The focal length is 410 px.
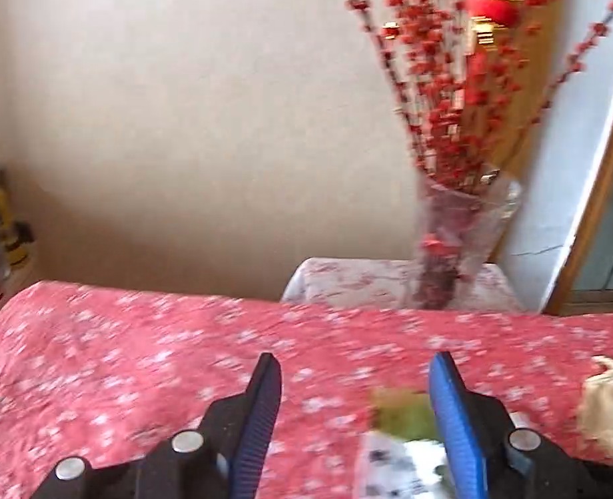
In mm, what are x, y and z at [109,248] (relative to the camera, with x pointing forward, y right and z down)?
(888, -466, -6)

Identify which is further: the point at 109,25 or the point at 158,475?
the point at 109,25

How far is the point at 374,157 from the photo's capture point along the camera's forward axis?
76.0 centimetres

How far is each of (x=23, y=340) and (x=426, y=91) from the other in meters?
0.417

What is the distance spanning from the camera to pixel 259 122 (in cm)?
73.1

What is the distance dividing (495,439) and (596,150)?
91.2 centimetres

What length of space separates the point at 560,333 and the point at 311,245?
62.2 centimetres

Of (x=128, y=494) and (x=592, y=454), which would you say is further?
(x=592, y=454)

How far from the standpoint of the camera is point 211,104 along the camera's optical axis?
2.337 ft

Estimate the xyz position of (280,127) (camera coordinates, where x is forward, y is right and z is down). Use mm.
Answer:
(736, -51, -225)

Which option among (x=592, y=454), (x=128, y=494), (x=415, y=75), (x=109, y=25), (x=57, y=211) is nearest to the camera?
(x=128, y=494)

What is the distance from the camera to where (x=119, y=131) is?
2.419ft

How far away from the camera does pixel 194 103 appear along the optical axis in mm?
711

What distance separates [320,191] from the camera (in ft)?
2.636

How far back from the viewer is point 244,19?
2.053 feet

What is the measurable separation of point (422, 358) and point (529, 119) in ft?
2.073

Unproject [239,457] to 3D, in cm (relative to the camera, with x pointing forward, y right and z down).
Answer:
(7.4, -1.4, 4.1)

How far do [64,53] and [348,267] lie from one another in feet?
2.303

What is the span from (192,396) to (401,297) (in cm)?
45.9

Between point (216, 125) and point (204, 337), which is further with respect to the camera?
point (216, 125)

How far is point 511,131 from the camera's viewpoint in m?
0.695

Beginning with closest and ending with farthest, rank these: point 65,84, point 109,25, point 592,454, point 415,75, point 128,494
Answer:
point 128,494 < point 592,454 < point 415,75 < point 109,25 < point 65,84

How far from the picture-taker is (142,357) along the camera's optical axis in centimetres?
25.7
